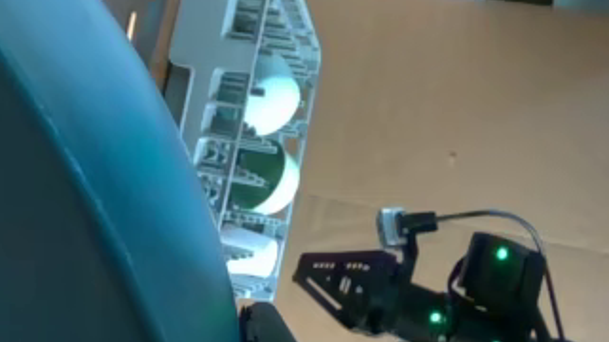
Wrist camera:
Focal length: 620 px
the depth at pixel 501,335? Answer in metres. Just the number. 0.623
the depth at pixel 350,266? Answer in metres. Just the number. 0.612
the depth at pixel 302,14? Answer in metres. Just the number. 0.898
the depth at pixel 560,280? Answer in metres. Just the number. 1.140
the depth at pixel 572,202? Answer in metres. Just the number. 1.137
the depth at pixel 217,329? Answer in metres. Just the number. 0.073
